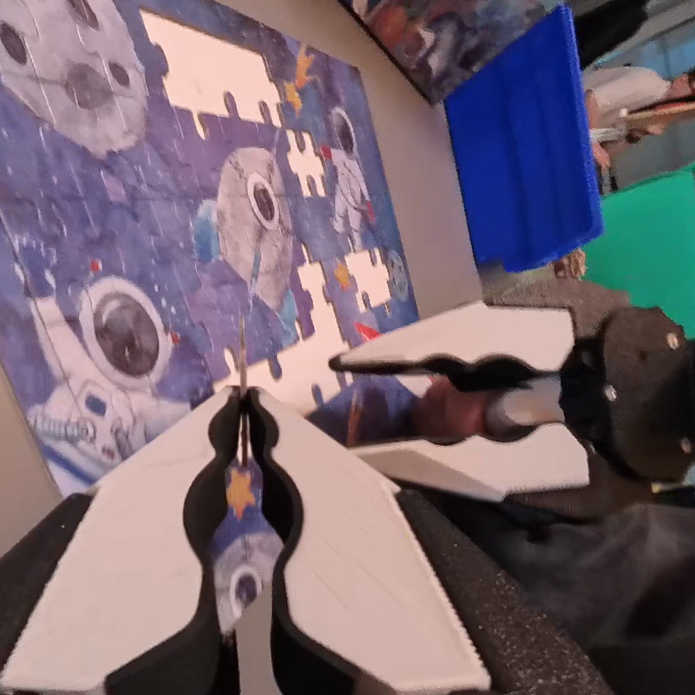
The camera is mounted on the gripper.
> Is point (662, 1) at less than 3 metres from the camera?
no
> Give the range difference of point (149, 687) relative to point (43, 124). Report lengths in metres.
roughly -0.08 metres
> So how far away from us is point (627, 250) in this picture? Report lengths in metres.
roughly 1.45 metres
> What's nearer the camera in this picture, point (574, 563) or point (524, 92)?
point (574, 563)
